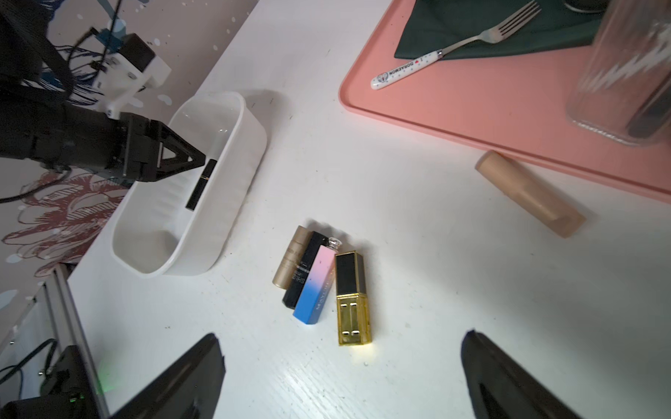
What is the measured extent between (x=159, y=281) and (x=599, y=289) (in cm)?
49.4

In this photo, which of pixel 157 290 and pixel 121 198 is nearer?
pixel 157 290

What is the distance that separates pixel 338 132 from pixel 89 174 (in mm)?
535

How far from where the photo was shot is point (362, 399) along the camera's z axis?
0.215 metres

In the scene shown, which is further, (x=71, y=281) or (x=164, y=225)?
(x=71, y=281)

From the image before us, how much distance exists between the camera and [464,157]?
0.797ft

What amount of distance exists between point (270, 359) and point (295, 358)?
0.030 meters

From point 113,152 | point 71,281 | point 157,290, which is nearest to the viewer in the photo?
point 113,152

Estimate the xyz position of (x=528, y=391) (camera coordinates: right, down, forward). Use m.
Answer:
(0.051, 0.045, 0.065)

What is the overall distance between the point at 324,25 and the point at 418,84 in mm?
236

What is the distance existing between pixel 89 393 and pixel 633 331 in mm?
584

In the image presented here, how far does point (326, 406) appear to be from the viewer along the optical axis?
22.5 centimetres

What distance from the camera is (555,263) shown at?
18.6cm

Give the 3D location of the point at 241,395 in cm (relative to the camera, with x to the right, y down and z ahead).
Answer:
(-9.6, 17.8, 26.3)

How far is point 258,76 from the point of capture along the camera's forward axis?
453mm

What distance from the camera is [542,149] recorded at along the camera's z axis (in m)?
0.213

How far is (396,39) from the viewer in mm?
331

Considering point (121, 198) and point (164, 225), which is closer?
point (164, 225)

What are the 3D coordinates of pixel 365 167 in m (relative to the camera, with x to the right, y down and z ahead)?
(0.035, -0.046, 0.290)

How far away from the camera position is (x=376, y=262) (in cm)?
24.7

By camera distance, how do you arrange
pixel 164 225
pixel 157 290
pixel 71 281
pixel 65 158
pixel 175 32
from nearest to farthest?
pixel 65 158
pixel 157 290
pixel 164 225
pixel 71 281
pixel 175 32

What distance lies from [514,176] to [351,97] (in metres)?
0.214

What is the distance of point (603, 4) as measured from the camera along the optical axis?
220 mm
